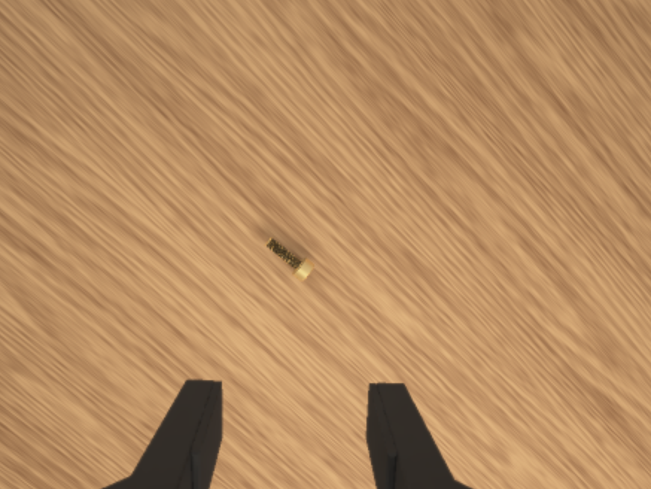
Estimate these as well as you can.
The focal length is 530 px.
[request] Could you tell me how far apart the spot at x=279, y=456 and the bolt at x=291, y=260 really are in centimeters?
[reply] 9.7 cm.
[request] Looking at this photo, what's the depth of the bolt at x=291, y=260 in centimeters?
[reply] 22.1 cm.
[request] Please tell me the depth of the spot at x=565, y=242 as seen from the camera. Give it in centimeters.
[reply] 23.8 cm.
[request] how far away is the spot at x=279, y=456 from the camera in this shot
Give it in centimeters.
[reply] 24.5 cm.
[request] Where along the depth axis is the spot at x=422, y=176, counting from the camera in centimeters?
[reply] 22.6 cm.
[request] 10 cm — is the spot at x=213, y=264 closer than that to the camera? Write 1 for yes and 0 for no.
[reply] 0
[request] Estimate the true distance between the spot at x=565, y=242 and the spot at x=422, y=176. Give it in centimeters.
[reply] 7.2 cm.
